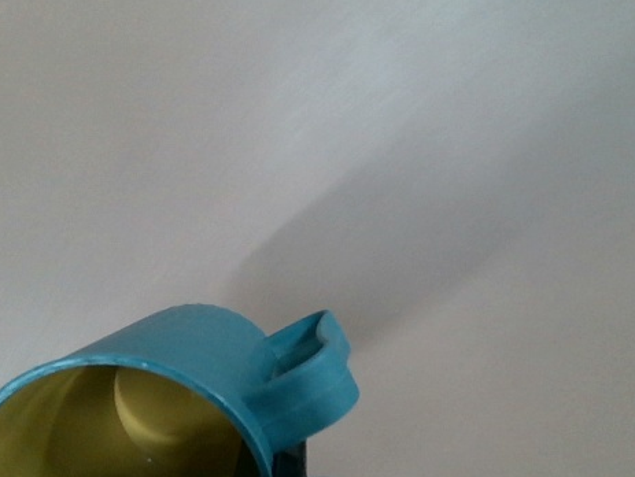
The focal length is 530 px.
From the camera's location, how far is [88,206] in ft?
0.909

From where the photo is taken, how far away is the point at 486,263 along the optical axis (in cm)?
28.7

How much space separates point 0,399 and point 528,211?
0.256m

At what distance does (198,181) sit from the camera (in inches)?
10.99

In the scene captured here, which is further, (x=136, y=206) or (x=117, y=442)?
(x=136, y=206)

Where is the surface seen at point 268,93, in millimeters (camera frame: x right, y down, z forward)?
(-26, -75, 279)

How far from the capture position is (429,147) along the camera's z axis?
0.284 metres

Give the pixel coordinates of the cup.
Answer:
[163,385]

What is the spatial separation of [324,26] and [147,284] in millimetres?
164

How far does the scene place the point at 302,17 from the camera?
279mm

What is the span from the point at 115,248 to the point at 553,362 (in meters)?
0.245

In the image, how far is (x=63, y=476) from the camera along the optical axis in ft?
0.530

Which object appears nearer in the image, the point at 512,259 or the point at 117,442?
the point at 117,442

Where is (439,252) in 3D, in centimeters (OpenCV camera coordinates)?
(6.5, 0.8, 28.6)

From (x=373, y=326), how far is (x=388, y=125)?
0.107 metres

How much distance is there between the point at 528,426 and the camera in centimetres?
29.1

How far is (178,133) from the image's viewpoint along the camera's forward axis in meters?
0.278
